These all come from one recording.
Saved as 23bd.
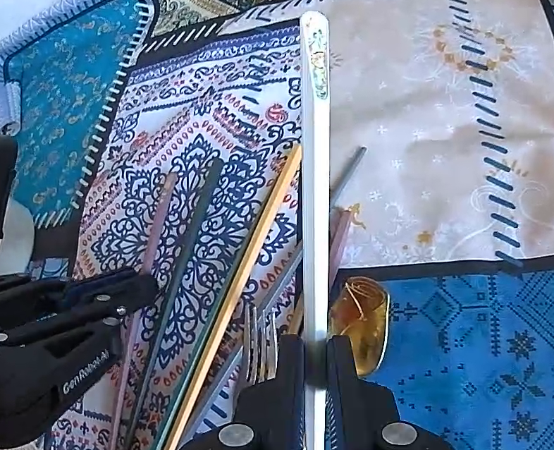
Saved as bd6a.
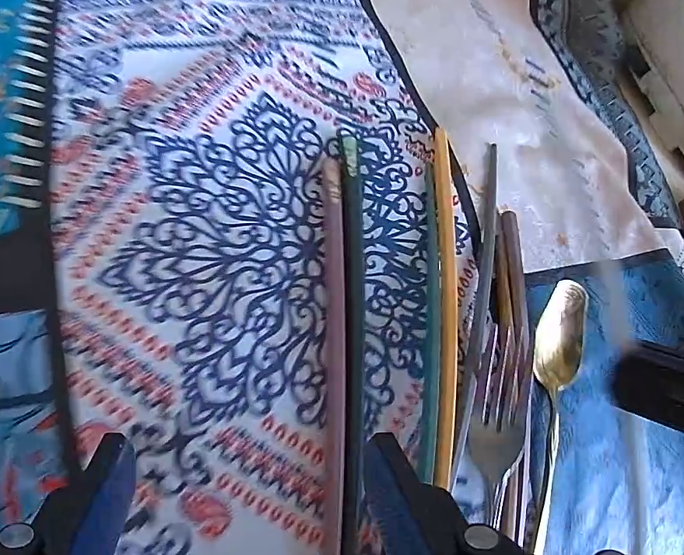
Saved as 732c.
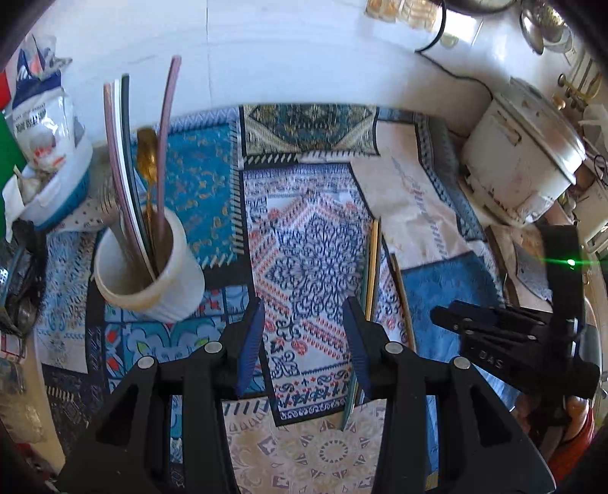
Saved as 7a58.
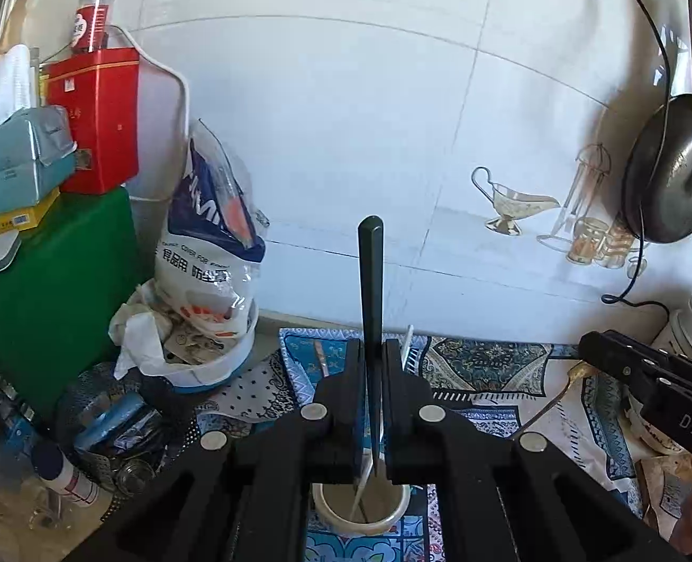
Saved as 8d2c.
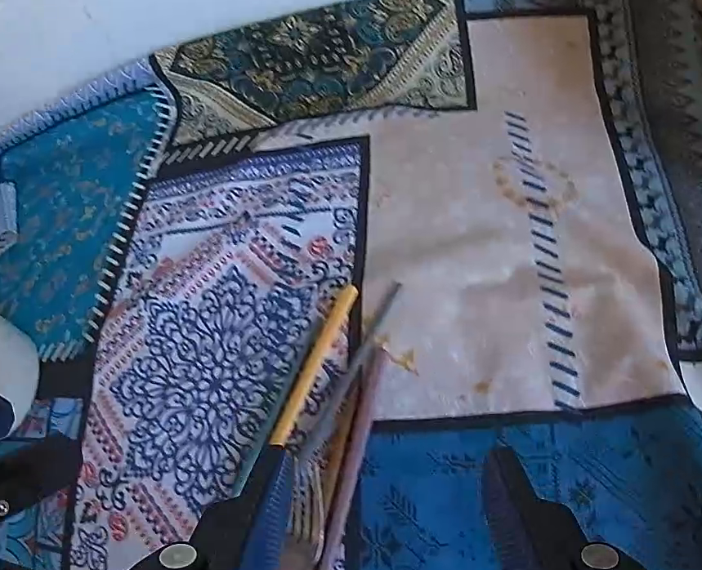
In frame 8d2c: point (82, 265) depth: 336 mm.
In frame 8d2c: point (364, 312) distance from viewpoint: 261 mm.
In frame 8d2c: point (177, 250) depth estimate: 321 mm.
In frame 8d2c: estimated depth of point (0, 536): 240 mm.
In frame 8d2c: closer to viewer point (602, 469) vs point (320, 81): Point (602, 469).
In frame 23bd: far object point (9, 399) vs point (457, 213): Point (457, 213).
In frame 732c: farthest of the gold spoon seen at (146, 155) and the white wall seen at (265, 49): The white wall.
